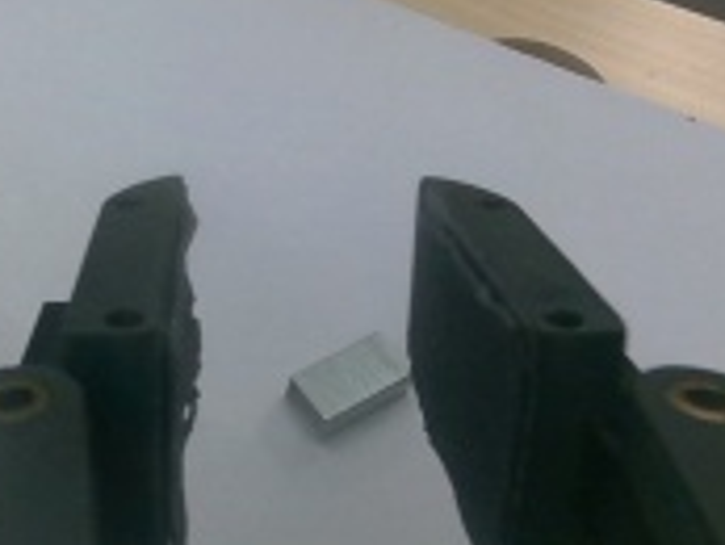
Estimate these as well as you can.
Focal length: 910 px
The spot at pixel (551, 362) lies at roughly 7.5 cm from the camera.
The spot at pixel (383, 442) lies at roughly 19.4 cm from the camera.
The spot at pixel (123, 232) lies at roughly 9.0 cm from the camera.
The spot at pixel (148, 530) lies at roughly 7.8 cm from the camera.
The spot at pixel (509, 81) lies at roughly 28.5 cm from the camera.
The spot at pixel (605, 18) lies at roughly 36.0 cm from the camera.
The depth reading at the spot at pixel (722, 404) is 7.3 cm.
